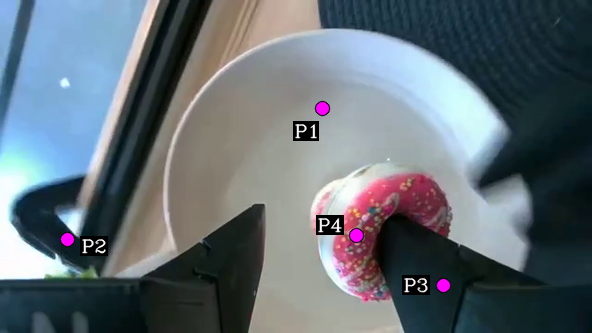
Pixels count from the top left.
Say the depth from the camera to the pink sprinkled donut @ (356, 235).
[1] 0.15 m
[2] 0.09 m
2
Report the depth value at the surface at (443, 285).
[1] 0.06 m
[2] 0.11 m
1
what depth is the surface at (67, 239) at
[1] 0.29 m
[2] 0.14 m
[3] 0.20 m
3
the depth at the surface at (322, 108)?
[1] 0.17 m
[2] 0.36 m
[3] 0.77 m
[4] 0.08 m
1
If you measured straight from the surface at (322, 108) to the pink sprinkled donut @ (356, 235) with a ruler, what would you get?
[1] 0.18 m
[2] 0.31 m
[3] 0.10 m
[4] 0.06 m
3
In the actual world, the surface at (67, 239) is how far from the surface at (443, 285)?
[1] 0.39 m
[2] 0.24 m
2
